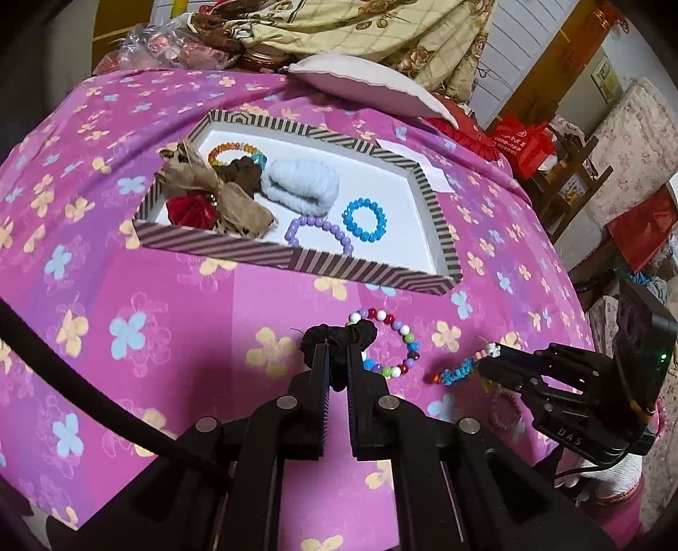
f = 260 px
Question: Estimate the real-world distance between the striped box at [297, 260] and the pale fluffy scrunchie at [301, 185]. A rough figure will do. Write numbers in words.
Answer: nine centimetres

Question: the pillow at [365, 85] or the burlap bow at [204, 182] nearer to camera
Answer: the burlap bow

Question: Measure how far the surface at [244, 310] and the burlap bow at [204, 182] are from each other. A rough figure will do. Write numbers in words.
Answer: twelve centimetres

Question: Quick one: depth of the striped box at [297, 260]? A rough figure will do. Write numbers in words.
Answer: twenty-two centimetres

